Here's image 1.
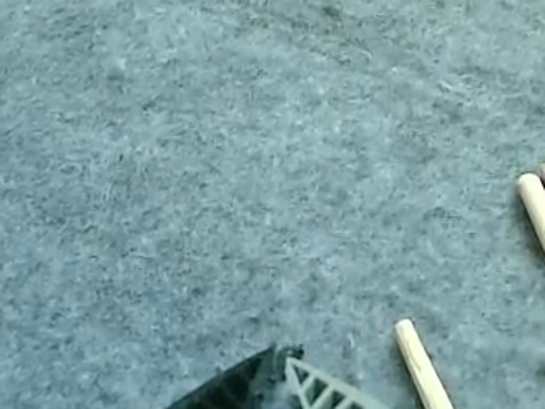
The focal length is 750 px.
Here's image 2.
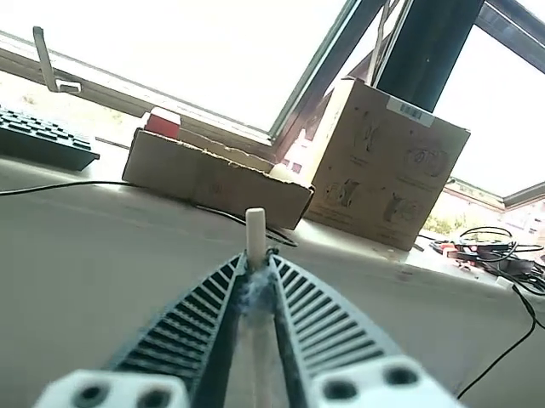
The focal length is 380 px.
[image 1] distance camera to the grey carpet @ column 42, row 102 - 21.3 cm
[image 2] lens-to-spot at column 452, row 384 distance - 67.5 cm
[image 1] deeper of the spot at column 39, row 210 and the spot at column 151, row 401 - the spot at column 39, row 210
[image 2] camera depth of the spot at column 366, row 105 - 48.8 cm
